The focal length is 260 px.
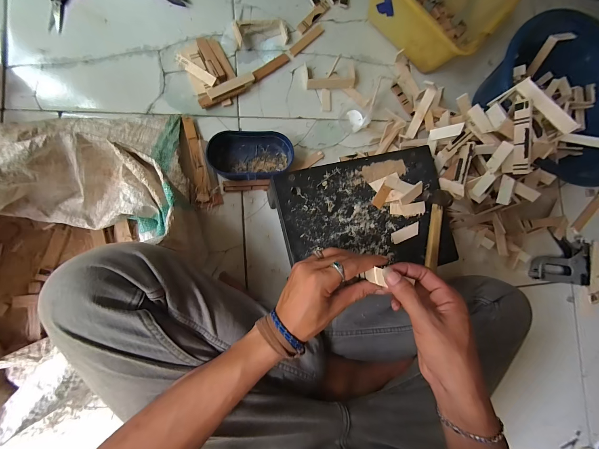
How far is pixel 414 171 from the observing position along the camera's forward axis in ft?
1.401

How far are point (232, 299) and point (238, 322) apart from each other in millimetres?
32

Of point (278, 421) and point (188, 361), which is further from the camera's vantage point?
point (278, 421)

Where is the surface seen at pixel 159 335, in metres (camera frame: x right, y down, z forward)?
(-0.151, 0.120, 0.276)

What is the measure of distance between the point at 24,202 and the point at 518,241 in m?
0.932

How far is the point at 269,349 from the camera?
0.946 ft

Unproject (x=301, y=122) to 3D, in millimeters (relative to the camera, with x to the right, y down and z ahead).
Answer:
(4, -215, 537)

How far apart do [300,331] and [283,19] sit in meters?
0.612

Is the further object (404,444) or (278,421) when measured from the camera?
(404,444)

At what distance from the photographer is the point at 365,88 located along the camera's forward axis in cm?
56.5

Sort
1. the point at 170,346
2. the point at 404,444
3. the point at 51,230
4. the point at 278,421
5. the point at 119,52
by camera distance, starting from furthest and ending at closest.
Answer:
1. the point at 119,52
2. the point at 51,230
3. the point at 404,444
4. the point at 278,421
5. the point at 170,346

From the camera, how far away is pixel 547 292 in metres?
0.642

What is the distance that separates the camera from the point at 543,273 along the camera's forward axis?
58.9 cm

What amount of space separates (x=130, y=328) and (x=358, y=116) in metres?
0.536

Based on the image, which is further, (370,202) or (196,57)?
(196,57)

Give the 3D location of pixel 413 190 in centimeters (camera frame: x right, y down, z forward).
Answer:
(18.6, -5.6, 41.7)

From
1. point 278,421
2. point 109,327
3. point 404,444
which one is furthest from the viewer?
point 404,444

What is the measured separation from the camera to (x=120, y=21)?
0.489m

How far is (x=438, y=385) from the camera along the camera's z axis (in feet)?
0.858

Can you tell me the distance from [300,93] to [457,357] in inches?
20.65

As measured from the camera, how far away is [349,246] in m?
0.398

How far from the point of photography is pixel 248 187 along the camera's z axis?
1.652 feet

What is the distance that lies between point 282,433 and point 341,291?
214 mm
